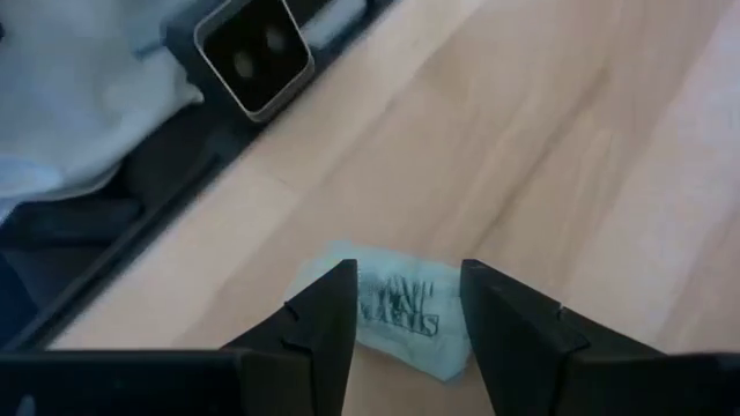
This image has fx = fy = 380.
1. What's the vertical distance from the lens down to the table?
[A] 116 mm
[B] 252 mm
[A] 116 mm
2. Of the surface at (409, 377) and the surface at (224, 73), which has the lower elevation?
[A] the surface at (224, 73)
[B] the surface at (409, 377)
[B] the surface at (409, 377)
